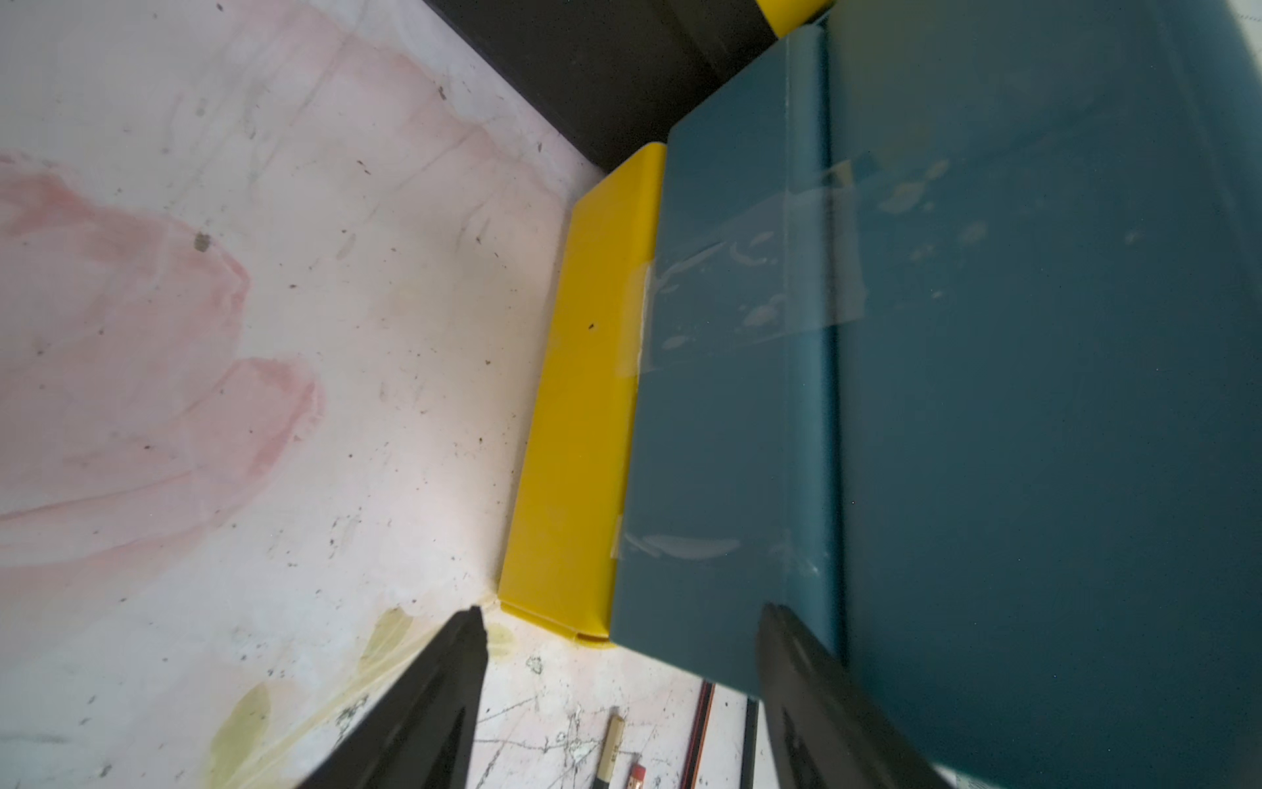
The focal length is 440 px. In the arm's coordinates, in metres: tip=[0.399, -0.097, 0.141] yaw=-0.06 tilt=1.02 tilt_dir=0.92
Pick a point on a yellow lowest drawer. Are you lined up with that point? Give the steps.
Yellow lowest drawer: pixel (572, 488)
Spot straight below the gripper: (420, 590)
Offset right in the image ≈ 0.034 m
Offset up in the image ≈ 0.036 m
Image right, in the arm's axes = (cos(yaw), sin(yaw)) = (cos(-0.06), sin(-0.06)) = (0.998, -0.060)
Image up, in the arm's axes = (-sin(yaw), cos(yaw)) = (0.060, 0.998)
Move = offset right * image right + offset up * image up = 0.034 * (0.998, -0.060) + 0.036 * (0.060, 0.998) = (0.036, 0.034) m
Goal = tip + move = (0.399, -0.097) + (0.036, 0.034) = (0.435, -0.063) m
Length of the move = sqrt(0.036^2 + 0.034^2) = 0.050 m
Lined up (within 0.02 m)? 0.050 >= 0.02, so no
